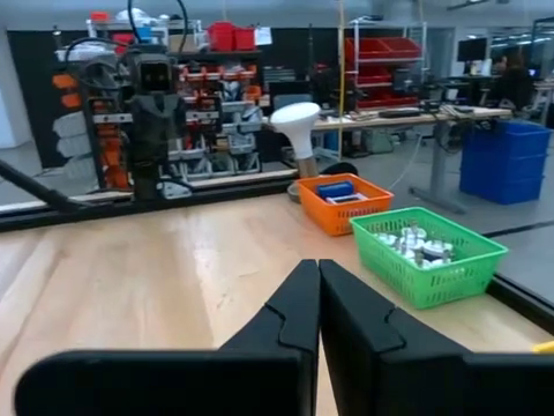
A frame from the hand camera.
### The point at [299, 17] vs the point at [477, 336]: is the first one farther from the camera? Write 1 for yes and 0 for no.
1

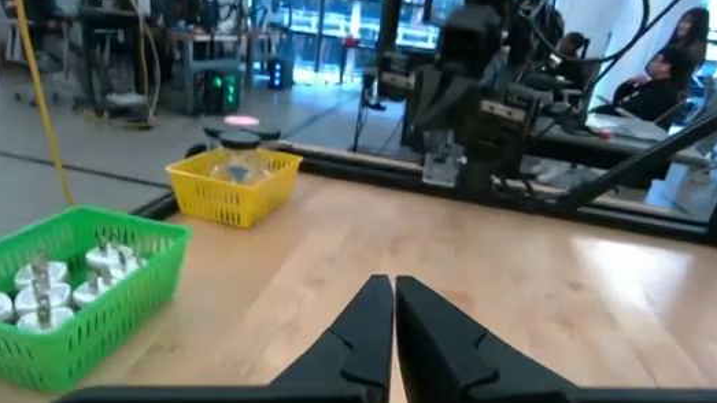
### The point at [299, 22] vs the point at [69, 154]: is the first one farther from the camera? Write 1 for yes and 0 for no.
1

